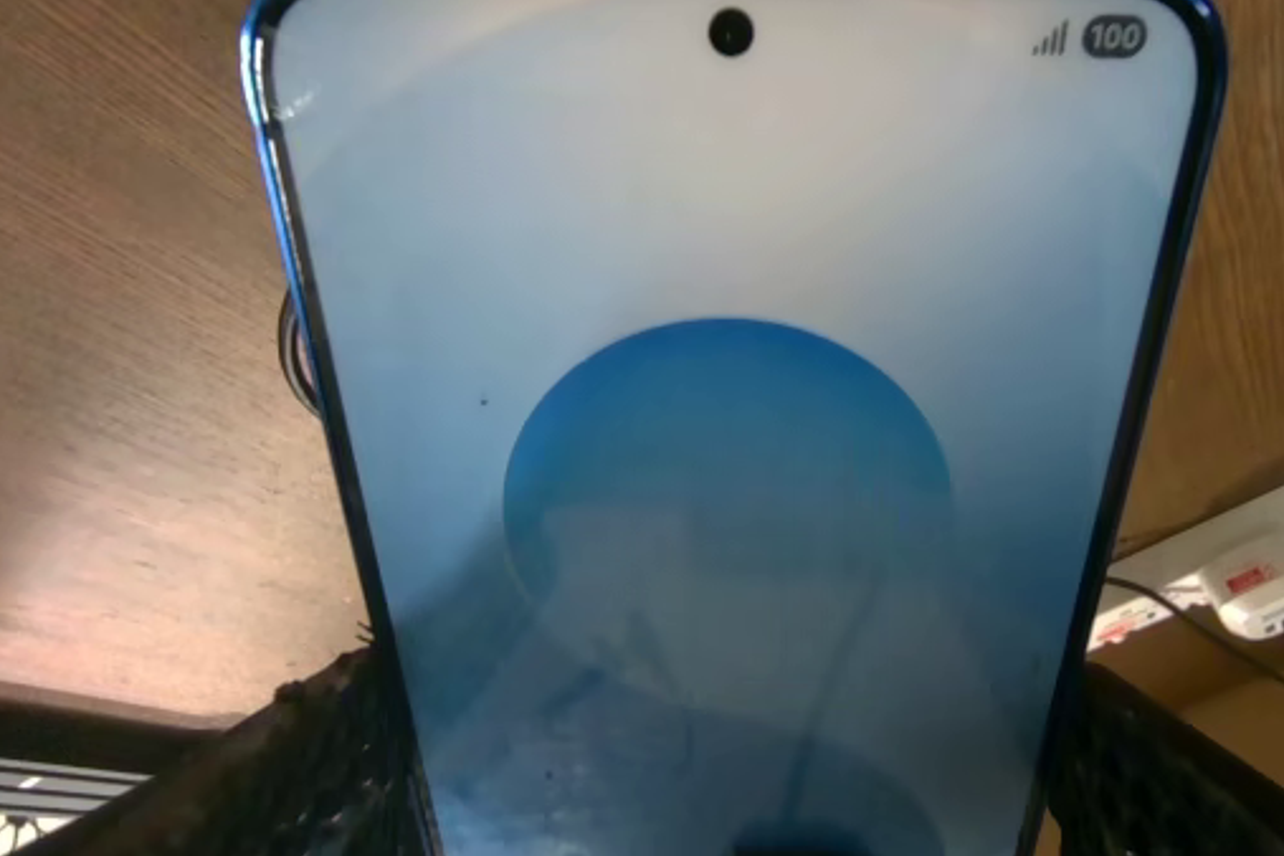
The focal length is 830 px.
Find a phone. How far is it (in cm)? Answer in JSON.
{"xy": [733, 219], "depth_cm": 6.7}
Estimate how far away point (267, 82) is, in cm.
6.3
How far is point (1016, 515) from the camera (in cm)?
7.9
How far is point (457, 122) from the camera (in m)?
0.064
